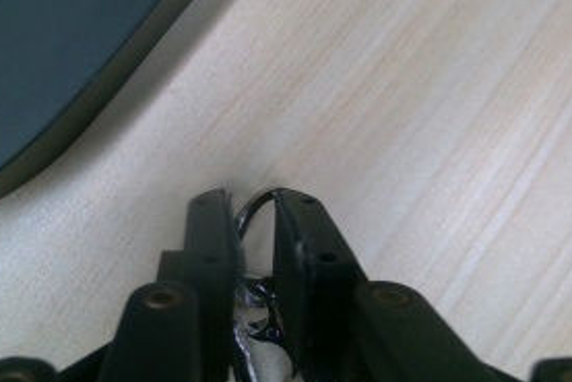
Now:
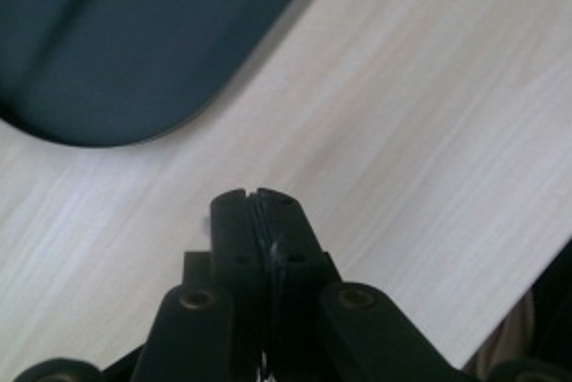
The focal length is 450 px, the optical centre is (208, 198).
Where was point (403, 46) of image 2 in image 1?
[428, 51]
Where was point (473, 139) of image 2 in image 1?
[543, 216]
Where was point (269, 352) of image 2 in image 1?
on the gripper
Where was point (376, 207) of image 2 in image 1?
hidden
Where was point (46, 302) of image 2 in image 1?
out of view
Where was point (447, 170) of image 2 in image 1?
[502, 271]
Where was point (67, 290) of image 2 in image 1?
out of view
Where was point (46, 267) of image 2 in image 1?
out of view
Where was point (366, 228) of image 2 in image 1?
hidden
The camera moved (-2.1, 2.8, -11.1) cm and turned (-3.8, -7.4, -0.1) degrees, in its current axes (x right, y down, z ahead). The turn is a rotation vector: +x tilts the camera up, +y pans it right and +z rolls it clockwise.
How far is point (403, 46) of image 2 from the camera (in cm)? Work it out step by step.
In image 1: (428, 51)
Lens distortion: small
Without the rotation = (428, 51) rotated by (3.8, 7.4, 0.1) degrees = (513, 5)
Shift in x = 513 − 403 = 110 px
Pixels from centre = 513 − 208 = 305 px
Depth = (focal length × move right − pixels from centre × move ahead) / shift = (450 × (-2.1) − 305 × (-11.1)) / 110 = (-945 − (-3385.5)) / 110 = 2440.5 / 110 = 22.2 cm
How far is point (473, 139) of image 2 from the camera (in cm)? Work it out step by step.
In image 1: (543, 216)
Lens distortion: small
Without the rotation = (543, 216) rotated by (3.8, 7.4, 0.1) degrees = (643, 187)
Shift in x = 643 − 473 = 170 px
Pixels from centre = 643 − 208 = 435 px
Depth = (focal length × move right − pixels from centre × move ahead) / shift = (450 × (-2.1) − 435 × (-11.1)) / 170 = (-945 − (-4828.5)) / 170 = 3883.5 / 170 = 22.8 cm
